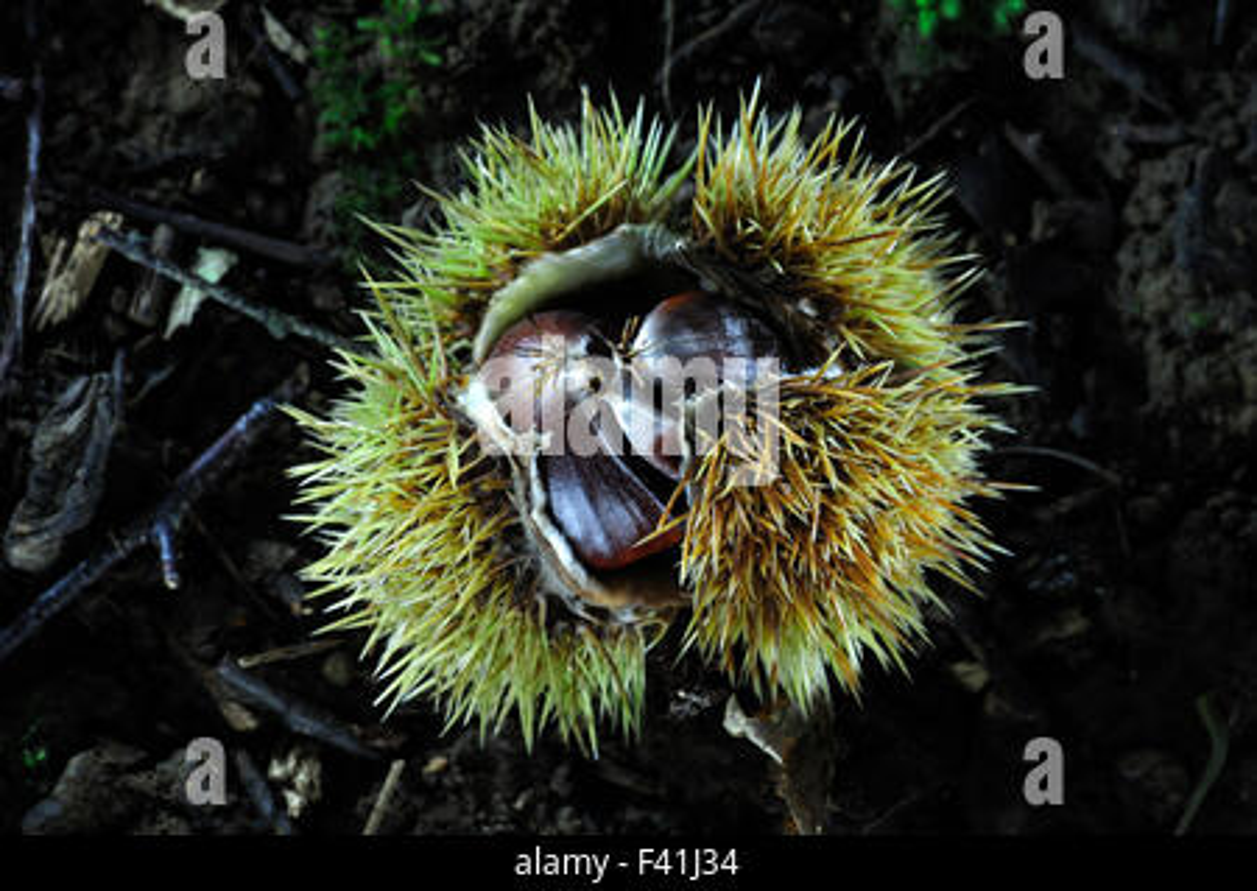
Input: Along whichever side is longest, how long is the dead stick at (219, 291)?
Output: 3.7 centimeters
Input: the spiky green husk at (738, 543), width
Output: 7.4 centimeters
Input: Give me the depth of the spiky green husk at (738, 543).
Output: 12.3 centimeters
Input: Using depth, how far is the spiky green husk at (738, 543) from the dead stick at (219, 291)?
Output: 8.0 centimeters
